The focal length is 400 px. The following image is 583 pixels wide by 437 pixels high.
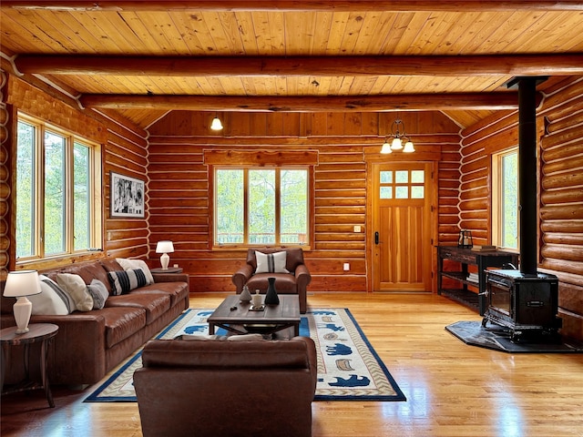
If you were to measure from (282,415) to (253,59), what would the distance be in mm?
3481

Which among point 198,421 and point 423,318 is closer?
point 198,421

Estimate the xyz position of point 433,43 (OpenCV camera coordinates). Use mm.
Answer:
(1369, -1694, 3896)

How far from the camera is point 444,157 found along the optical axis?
750 cm

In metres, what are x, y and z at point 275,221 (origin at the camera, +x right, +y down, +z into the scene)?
(-0.30, 0.06, 7.55)

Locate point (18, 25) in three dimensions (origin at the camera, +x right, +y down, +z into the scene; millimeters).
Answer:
(-2343, -1654, 3463)

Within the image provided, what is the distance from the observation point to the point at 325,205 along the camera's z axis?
24.7ft

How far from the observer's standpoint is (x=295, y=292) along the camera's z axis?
5.76m

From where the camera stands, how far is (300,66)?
4.22 m

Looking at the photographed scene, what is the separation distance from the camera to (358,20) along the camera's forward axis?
3412 millimetres

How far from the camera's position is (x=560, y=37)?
3.74 m

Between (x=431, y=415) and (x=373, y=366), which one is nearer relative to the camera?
(x=431, y=415)

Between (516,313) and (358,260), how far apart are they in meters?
3.40

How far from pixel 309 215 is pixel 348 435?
205 inches

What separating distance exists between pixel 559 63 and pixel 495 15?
4.21ft

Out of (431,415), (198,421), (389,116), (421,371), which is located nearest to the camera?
(198,421)

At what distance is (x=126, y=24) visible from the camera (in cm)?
346

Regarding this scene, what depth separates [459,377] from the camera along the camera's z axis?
347cm

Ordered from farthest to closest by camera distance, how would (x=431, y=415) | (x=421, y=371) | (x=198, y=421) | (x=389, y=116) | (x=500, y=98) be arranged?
(x=389, y=116) > (x=500, y=98) > (x=421, y=371) > (x=431, y=415) > (x=198, y=421)

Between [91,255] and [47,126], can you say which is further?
[91,255]

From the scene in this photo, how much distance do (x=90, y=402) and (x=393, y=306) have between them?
454 centimetres

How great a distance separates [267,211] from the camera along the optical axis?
7566mm

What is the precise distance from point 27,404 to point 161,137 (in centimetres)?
539
